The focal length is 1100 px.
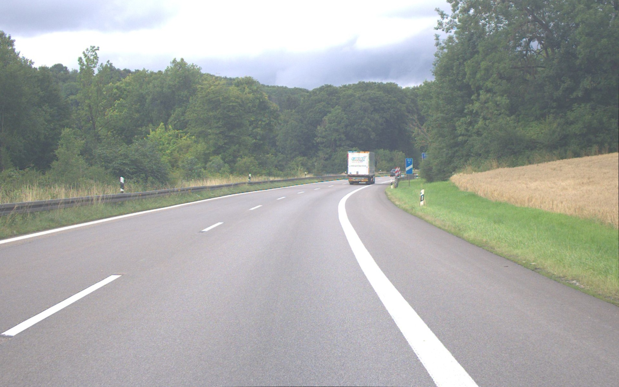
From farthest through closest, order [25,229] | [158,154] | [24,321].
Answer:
[158,154], [25,229], [24,321]

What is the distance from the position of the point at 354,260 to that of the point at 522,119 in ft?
204

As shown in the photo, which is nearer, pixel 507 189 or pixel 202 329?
pixel 202 329

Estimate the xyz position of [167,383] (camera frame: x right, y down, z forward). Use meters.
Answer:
(-1.03, 1.41, 8.09)

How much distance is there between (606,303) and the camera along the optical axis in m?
13.4

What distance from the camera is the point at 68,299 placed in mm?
13173

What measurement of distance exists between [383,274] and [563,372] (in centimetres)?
829

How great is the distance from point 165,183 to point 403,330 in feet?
166

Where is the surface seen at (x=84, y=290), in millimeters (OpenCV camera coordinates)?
(-2884, 1292, 14298)

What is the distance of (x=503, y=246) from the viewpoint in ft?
75.5

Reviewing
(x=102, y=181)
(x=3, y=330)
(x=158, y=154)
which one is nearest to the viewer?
(x=3, y=330)

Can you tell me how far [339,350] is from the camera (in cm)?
981

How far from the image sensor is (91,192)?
130ft

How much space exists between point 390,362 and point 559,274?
8810 millimetres

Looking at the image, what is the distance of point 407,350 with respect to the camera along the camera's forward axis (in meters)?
9.74

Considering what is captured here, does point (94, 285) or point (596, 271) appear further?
point (596, 271)

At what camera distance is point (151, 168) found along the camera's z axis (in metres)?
59.8

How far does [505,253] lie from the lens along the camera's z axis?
21357 mm

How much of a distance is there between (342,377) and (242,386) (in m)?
0.80

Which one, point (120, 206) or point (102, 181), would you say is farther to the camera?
point (102, 181)

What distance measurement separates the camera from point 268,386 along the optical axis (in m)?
7.99

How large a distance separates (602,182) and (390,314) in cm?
4246

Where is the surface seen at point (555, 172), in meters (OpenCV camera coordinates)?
(14.80, -1.02, 65.81)
